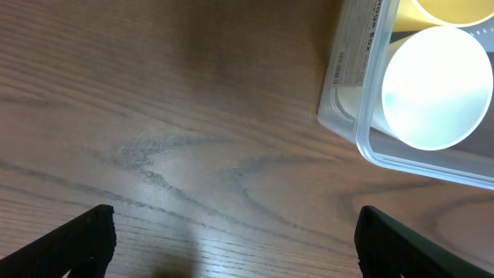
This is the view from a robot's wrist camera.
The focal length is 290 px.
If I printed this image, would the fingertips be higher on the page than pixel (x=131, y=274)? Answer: yes
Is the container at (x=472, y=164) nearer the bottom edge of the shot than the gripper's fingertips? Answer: no
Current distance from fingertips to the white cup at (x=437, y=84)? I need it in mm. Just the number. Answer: 173
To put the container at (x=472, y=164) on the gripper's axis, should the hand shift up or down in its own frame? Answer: down
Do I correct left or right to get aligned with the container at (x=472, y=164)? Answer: right
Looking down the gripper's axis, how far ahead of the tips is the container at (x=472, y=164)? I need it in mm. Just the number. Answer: 171
